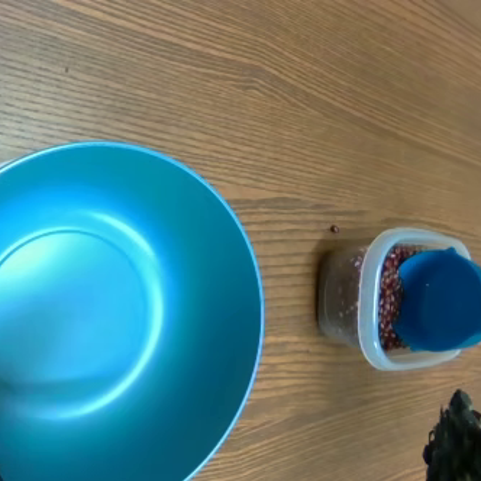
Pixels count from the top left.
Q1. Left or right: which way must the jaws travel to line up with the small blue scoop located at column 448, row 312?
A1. Right.

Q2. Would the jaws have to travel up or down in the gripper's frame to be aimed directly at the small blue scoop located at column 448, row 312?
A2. Down.

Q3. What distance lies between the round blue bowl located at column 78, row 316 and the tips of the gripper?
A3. 18.5 cm.

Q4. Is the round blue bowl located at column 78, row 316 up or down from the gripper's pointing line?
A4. Down.

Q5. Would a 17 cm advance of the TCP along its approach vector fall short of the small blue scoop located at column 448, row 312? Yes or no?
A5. Yes.

